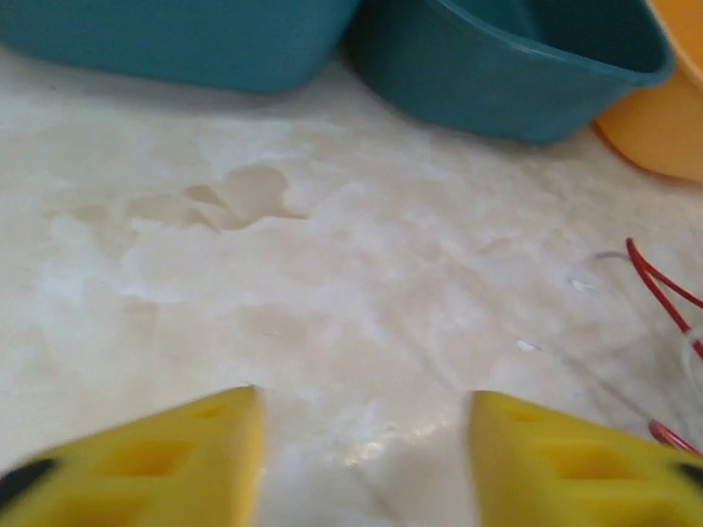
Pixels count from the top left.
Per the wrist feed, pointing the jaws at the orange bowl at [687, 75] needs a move up.
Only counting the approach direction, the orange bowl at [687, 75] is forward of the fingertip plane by 185 millimeters.
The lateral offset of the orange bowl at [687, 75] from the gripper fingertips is 164 millimeters right.
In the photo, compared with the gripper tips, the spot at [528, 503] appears lower.
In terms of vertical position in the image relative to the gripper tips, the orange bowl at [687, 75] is further up.
